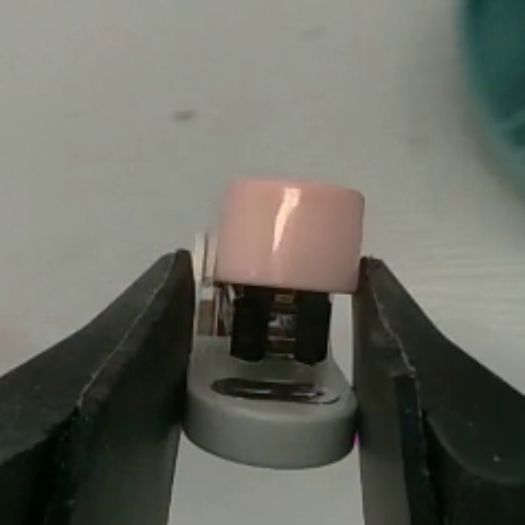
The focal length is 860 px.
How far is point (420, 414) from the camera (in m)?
0.083
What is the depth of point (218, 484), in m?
0.381
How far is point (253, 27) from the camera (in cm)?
41.9
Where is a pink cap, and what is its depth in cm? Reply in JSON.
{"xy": [288, 236], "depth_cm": 13.6}
